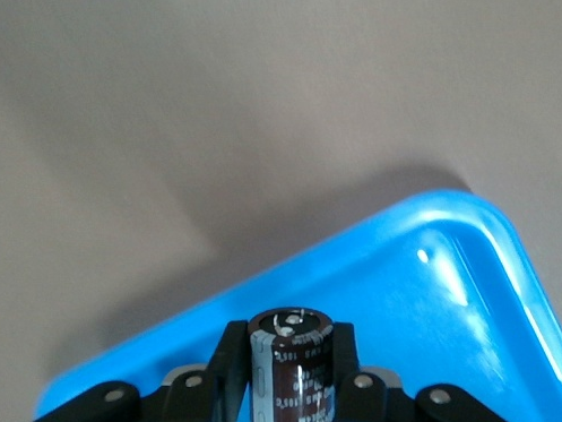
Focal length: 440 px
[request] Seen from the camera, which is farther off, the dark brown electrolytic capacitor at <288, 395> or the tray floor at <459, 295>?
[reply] the tray floor
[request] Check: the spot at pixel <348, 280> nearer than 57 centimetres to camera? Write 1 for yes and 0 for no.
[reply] 1
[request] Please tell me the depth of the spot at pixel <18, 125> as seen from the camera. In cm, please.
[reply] 23.5 centimetres
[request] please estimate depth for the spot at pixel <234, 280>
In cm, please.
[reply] 23.9 centimetres
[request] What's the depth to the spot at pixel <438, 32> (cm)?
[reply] 20.1 centimetres
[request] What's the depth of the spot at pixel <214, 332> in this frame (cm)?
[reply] 21.0 centimetres
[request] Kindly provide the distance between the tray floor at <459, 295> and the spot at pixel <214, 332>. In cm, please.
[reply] 12.6 centimetres
